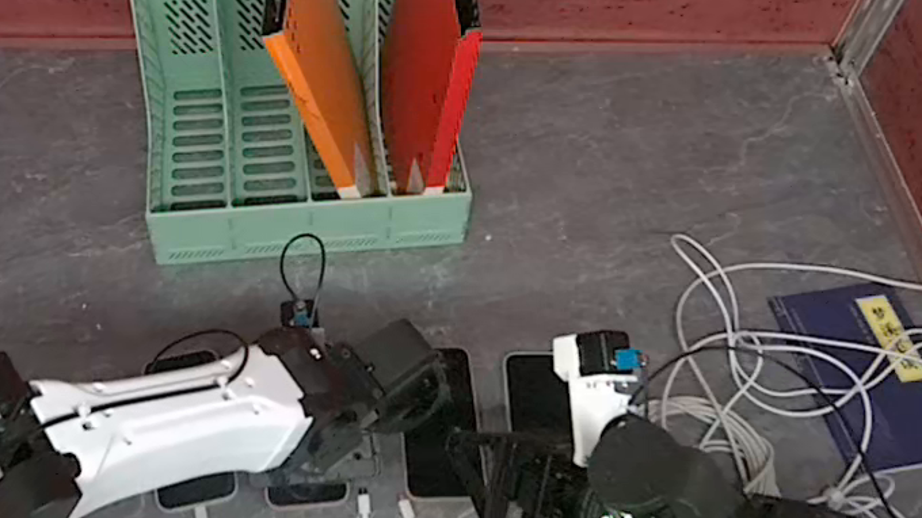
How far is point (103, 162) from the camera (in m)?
1.118
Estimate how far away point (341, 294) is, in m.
1.011
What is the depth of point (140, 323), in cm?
99.3
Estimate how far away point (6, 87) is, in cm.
119.4
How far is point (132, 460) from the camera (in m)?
0.501
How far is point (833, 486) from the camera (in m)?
0.882
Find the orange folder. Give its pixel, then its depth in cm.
(304, 34), 85.8 cm
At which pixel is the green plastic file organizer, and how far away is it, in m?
(232, 168), 1.113 m
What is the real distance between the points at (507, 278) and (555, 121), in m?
0.222
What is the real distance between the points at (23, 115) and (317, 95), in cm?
45.7
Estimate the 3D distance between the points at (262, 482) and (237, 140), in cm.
45.3
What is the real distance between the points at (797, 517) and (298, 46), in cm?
50.8
